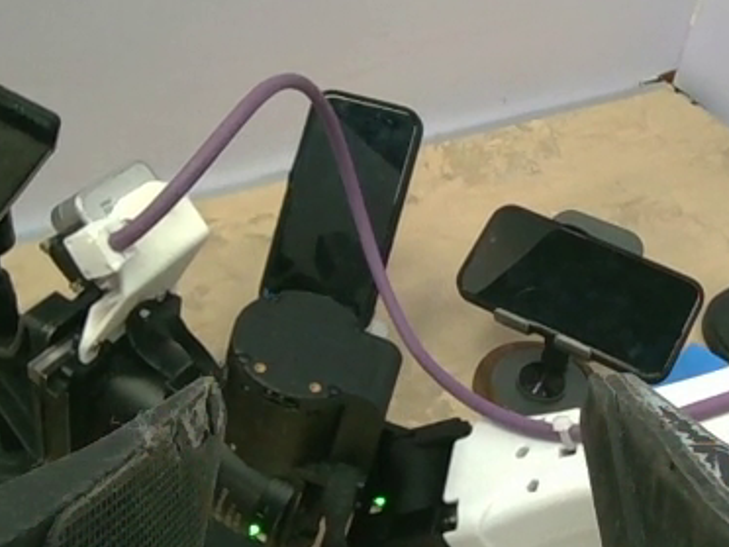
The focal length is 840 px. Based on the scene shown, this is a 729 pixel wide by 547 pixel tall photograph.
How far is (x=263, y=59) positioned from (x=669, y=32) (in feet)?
1.721

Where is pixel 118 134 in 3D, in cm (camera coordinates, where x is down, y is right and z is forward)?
(-11.2, -19.5, 70.0)

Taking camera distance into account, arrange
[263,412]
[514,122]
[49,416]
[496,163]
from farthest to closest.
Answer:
[514,122] > [496,163] > [49,416] > [263,412]

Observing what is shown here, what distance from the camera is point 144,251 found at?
1.172 feet

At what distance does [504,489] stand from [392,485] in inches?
2.27

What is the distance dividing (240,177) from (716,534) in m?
0.720

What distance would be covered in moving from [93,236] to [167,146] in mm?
404

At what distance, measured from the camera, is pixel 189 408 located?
0.135m

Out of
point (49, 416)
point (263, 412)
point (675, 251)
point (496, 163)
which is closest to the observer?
point (263, 412)

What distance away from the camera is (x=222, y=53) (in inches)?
27.51

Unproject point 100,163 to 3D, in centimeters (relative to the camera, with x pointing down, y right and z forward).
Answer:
(-8.9, -21.1, 70.9)

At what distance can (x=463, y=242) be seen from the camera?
71.8 centimetres

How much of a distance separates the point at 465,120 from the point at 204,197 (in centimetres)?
28.7

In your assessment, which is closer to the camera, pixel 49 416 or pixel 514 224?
pixel 49 416

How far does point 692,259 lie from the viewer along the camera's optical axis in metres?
0.715

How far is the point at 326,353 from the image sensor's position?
33.4 cm

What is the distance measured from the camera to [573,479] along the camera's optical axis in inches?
12.73

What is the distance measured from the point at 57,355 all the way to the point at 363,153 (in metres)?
0.237

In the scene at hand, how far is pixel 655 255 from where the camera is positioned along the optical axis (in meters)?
0.719

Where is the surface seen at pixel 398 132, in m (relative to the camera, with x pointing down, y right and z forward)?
(-0.090, 0.023, 0.536)

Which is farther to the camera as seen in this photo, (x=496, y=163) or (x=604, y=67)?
(x=604, y=67)

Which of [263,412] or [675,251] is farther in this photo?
[675,251]

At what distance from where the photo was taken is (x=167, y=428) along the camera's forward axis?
0.126 metres
